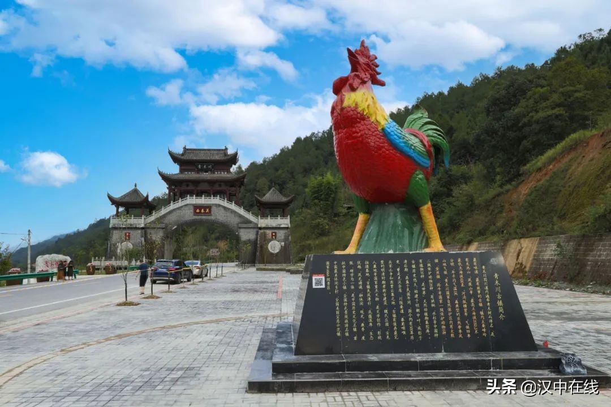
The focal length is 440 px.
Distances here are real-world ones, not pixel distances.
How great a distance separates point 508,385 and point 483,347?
0.49m

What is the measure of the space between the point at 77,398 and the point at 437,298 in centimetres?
326

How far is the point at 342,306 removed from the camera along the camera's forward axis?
4.26 meters

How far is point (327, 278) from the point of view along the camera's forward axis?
4.36m

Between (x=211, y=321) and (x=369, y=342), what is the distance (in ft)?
13.4

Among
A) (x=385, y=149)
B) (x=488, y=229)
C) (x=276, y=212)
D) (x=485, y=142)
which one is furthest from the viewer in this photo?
(x=276, y=212)

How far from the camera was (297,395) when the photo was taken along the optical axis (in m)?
3.55

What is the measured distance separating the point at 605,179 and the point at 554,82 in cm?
1103

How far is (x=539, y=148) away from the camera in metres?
23.1

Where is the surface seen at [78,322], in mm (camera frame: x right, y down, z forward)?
(-3834, 2015, 7492)

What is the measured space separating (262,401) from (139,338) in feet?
10.5

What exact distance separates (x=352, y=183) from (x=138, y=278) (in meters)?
18.0

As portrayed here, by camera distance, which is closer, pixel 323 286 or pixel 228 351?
pixel 323 286

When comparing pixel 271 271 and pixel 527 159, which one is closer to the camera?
pixel 527 159

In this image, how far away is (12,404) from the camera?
3.40 m

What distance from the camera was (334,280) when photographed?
4.36 meters

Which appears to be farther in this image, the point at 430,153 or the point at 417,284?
the point at 430,153

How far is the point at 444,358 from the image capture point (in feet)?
12.9

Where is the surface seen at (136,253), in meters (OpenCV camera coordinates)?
(-10.78, 3.20, 28.27)

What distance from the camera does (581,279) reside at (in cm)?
1216

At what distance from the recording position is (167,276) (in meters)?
16.8

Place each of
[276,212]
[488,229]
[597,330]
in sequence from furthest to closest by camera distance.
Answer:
[276,212]
[488,229]
[597,330]

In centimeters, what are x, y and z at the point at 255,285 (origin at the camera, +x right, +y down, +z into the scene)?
(-182, 301, 1631)
